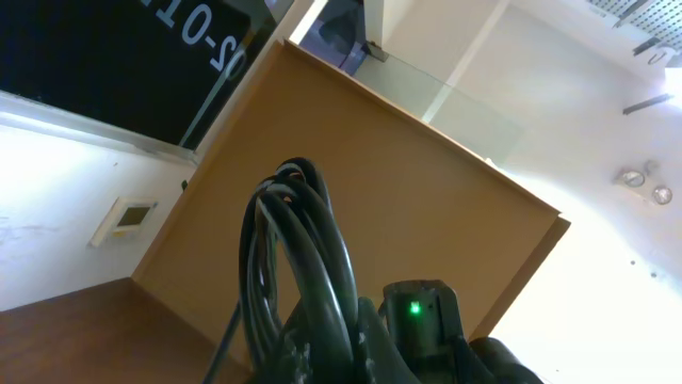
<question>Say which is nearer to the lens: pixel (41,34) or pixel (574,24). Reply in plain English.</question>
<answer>Comparing how far pixel (41,34) and pixel (574,24) are from the camera, the nearer is pixel (41,34).</answer>
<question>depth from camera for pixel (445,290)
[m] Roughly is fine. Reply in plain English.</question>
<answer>Seen from the camera, pixel (445,290) lies at a depth of 0.3 meters.</answer>
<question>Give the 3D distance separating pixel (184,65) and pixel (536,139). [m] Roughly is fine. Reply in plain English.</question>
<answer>Going straight from pixel (184,65) to pixel (536,139) covers 2.0 meters.</answer>
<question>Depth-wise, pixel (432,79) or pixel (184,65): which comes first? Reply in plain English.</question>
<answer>Measured from the camera, the closer of pixel (432,79) and pixel (184,65) is pixel (184,65).</answer>
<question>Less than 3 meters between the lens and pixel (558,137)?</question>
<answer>yes</answer>
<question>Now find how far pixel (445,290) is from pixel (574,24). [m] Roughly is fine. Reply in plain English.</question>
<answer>distance from pixel (574,24) to pixel (445,290) is roughly 2.4 meters</answer>
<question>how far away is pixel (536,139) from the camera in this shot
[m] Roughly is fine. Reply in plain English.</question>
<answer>As far as I can tell, pixel (536,139) is 2.1 meters from the camera.</answer>
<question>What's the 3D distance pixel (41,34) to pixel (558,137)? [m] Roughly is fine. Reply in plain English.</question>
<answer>distance from pixel (41,34) to pixel (558,137) is roughly 2.3 meters</answer>
